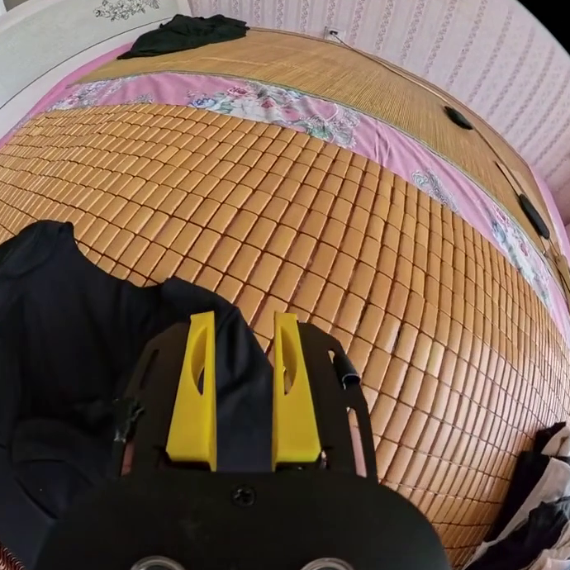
measured distance the surface at x=296, y=402 to the surface at x=192, y=300 (mm)	169
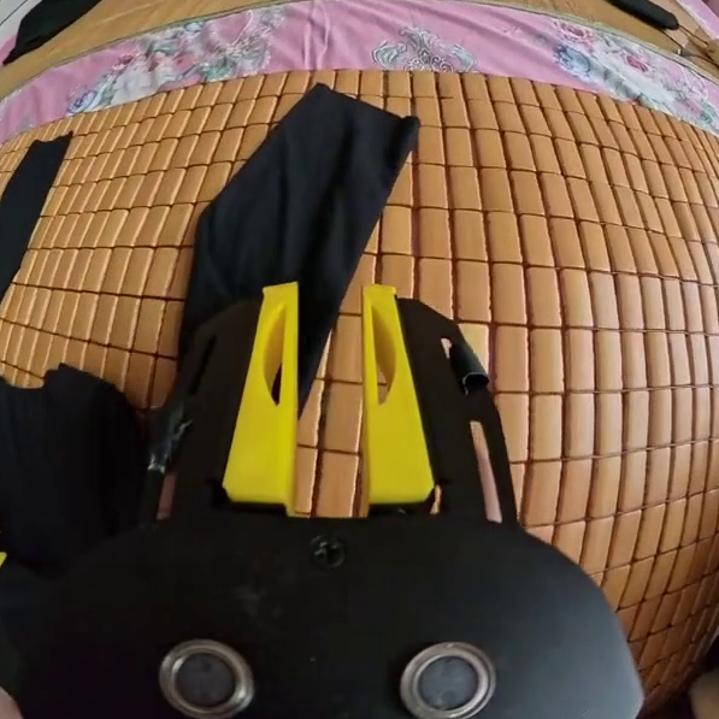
measured distance the surface at x=295, y=272 to the surface at x=306, y=130 (mm)	131
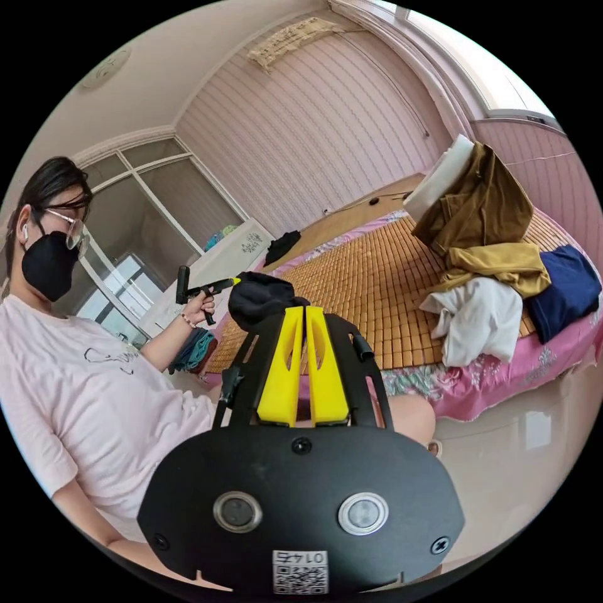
measured distance the surface at x=287, y=235 to the surface at x=455, y=256 (mm)	1941
